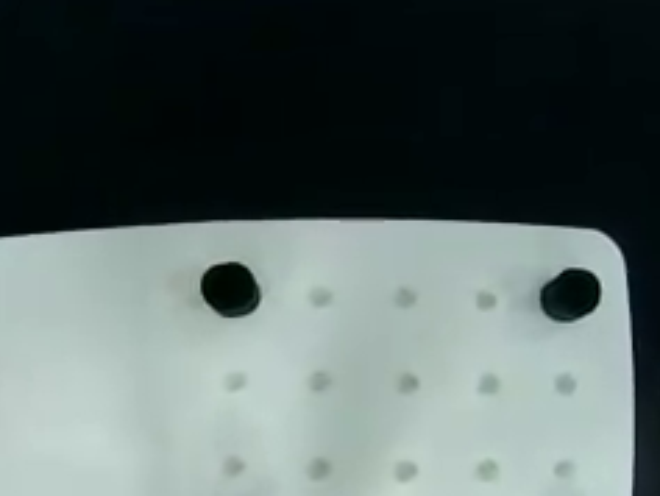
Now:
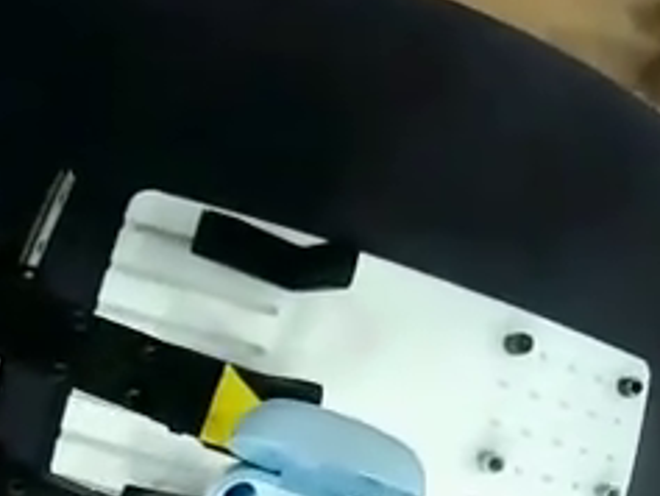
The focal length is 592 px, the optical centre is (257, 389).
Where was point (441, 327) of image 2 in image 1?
[77, 310]
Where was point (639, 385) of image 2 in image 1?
[586, 285]
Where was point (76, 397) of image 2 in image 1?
out of view
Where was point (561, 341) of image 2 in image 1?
[357, 248]
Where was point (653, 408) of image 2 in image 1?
[652, 324]
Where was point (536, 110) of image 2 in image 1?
out of view
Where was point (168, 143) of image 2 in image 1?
out of view
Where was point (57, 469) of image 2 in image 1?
out of view
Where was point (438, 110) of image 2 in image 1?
out of view
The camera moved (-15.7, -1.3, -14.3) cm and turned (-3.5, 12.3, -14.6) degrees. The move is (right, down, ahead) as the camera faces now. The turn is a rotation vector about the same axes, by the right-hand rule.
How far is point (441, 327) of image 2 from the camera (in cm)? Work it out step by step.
Match in image 1: (77, 310)
Lens distortion: too large to triangulate
Depth ≈ 27.5 cm
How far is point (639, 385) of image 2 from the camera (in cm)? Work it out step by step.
Match in image 1: (586, 285)
Lens distortion: too large to triangulate
Depth ≈ 27.9 cm
